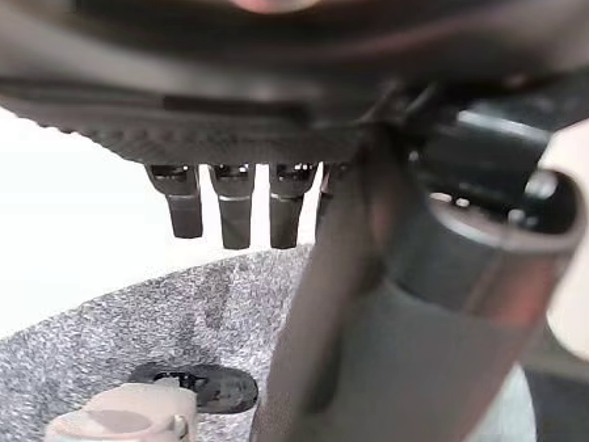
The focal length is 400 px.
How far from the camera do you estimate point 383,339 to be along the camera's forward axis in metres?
0.063

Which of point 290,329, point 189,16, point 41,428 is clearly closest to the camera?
point 189,16

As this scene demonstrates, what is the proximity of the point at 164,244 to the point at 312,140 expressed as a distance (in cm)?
53.7

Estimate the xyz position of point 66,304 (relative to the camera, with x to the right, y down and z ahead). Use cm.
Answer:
(-31.1, 11.4, 51.2)

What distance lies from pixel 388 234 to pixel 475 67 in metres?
0.022

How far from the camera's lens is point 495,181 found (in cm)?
5.2

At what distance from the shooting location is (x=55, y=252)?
52.5 centimetres

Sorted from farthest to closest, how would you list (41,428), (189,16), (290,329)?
(41,428) → (290,329) → (189,16)

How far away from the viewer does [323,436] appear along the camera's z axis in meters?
0.092

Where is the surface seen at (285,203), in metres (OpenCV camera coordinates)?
(-0.003, -0.005, 0.126)

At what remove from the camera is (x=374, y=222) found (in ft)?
0.196

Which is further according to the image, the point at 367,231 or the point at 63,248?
the point at 63,248

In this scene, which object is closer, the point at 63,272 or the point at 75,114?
the point at 75,114

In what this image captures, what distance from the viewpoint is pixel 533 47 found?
46 millimetres

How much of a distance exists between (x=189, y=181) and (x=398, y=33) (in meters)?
0.091

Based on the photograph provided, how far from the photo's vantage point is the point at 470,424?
0.072 metres

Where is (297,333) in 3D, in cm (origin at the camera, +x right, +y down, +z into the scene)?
(0.0, 2.4, 8.2)

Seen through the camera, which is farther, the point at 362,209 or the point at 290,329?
the point at 290,329

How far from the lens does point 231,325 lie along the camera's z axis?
559mm

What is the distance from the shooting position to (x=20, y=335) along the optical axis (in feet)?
1.608

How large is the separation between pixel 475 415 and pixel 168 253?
536 millimetres

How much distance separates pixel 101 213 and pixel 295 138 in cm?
56.1

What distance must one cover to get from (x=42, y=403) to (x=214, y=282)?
0.272 metres
